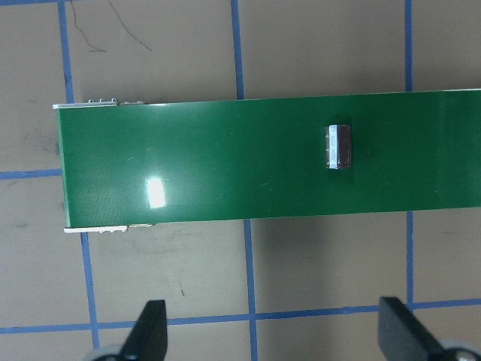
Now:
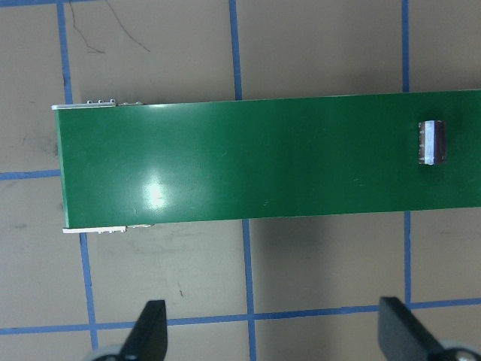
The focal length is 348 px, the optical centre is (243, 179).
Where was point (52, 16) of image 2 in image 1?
[54, 14]
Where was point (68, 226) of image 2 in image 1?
[69, 226]
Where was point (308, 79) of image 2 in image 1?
[310, 78]
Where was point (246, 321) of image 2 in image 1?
[247, 321]
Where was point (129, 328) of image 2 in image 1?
[130, 327]
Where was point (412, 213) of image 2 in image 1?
[414, 213]
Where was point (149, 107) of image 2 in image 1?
[151, 106]
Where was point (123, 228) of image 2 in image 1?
[124, 227]
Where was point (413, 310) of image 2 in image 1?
[415, 310]
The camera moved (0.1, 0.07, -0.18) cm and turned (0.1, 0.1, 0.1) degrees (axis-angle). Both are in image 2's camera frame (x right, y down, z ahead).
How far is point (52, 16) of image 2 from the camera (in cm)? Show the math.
In image 1: (54, 14)
Lens distortion: small
With the camera's turn undone = (54, 14) rotated by (-0.1, -0.1, -0.1) degrees = (53, 15)
Parallax in x = 53 − 52 = 1 px, too small to triangulate
Estimated depth ≈ 48.7 cm
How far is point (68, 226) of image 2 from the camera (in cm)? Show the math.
In image 1: (69, 226)
Lens distortion: small
With the camera's turn undone = (69, 226) rotated by (-0.1, -0.1, -0.1) degrees = (68, 227)
Parallax in y = 227 − 226 = 1 px, too small to triangulate
Estimated depth ≈ 44.1 cm
